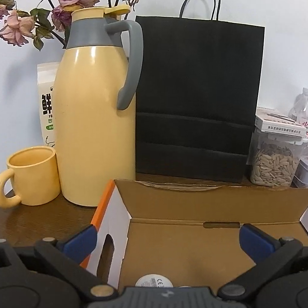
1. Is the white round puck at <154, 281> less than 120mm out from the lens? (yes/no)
No
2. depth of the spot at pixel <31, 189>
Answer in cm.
34cm
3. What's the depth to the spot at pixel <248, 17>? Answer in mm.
431mm
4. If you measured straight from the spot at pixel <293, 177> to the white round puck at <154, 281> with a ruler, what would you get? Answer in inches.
15in
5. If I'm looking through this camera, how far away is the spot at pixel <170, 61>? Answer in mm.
408mm
